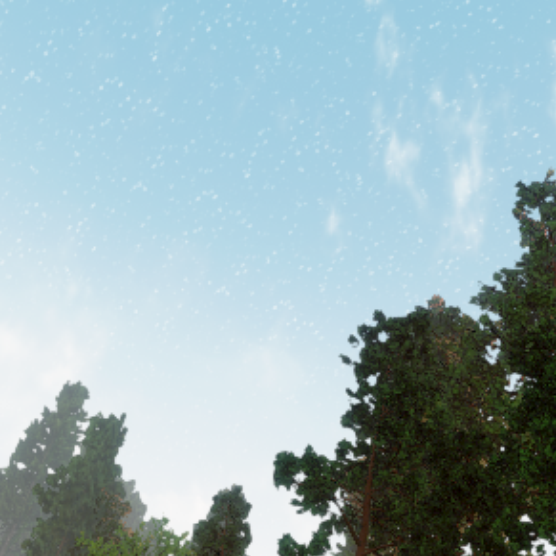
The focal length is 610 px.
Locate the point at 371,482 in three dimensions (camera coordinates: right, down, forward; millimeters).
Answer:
(6623, 14907, 42352)

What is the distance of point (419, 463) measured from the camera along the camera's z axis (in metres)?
42.9

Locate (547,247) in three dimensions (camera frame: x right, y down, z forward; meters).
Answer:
(25.64, -2.23, 60.66)

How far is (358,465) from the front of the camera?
45423 millimetres

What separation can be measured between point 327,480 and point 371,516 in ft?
13.1

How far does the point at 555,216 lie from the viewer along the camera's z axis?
62486 millimetres

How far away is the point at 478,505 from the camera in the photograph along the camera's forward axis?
3430 cm

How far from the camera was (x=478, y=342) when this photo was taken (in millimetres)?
58733

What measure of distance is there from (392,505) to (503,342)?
60.5 feet

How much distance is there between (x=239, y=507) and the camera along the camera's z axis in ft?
186

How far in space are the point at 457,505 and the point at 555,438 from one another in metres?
6.92

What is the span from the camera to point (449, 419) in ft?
141

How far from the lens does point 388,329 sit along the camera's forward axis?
50453mm

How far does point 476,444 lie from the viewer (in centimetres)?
3729

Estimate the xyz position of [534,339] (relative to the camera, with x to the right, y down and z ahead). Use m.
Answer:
(14.60, 3.87, 35.59)
